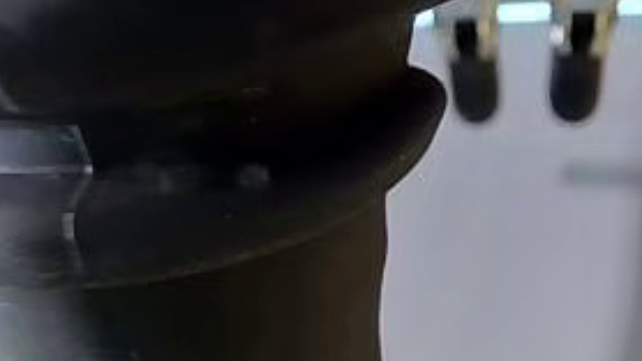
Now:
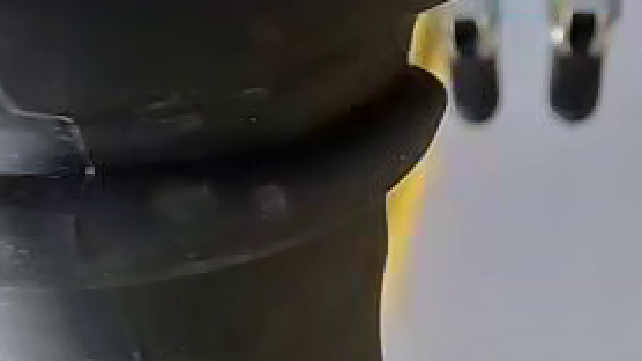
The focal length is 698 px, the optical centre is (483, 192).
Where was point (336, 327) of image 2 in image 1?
on the gripper
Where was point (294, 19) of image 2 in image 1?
on the gripper
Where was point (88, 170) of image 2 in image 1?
on the gripper
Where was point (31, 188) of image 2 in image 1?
on the gripper
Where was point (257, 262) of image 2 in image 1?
on the gripper
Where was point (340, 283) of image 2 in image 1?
on the gripper
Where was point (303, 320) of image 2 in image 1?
on the gripper
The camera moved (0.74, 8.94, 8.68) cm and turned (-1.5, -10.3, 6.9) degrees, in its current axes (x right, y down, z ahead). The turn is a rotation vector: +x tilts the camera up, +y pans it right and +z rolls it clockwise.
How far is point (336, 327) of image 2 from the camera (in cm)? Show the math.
Match in image 1: it moves with the camera, so can't triangulate
Depth ≈ 7.0 cm
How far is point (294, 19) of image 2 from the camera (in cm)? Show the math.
Match in image 1: it moves with the camera, so can't triangulate
Depth ≈ 5.3 cm
